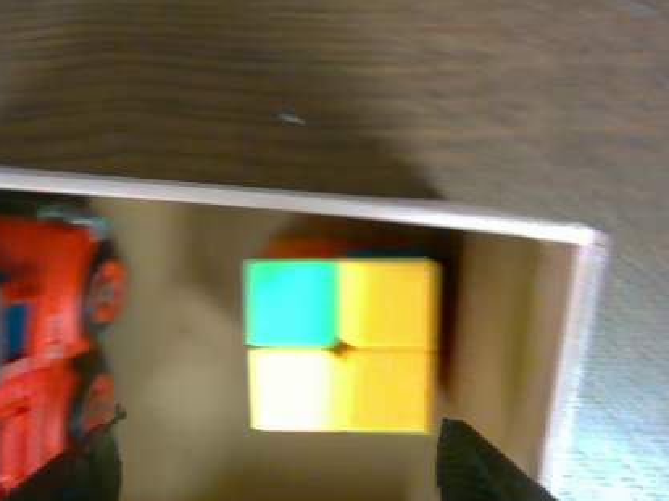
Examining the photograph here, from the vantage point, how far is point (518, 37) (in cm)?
18.6

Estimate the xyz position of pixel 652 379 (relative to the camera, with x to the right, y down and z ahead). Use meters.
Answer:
(0.113, 0.046, 0.202)

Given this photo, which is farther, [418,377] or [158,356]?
[158,356]

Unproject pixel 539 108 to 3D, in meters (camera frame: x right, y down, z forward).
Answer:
(0.069, -0.048, 0.189)

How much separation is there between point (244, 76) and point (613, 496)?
0.207 metres

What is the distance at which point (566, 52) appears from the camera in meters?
0.187

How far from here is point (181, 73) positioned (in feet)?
0.604

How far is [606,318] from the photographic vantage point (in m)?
0.199

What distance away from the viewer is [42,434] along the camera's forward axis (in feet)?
0.504

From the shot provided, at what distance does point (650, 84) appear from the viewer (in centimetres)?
18.9

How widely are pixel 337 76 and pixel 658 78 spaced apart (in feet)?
0.347

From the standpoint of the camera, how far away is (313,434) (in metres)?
0.200

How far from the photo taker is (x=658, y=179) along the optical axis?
7.61 inches

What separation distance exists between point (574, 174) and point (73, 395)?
0.187 meters

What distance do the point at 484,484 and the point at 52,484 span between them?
5.9cm

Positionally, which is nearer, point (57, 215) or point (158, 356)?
point (57, 215)

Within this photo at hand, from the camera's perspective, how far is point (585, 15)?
7.32 inches

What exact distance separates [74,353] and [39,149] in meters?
0.081

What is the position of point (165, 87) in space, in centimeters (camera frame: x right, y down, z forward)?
(-6.2, -5.9, 18.4)

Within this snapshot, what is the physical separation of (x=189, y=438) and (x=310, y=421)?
7.8 centimetres
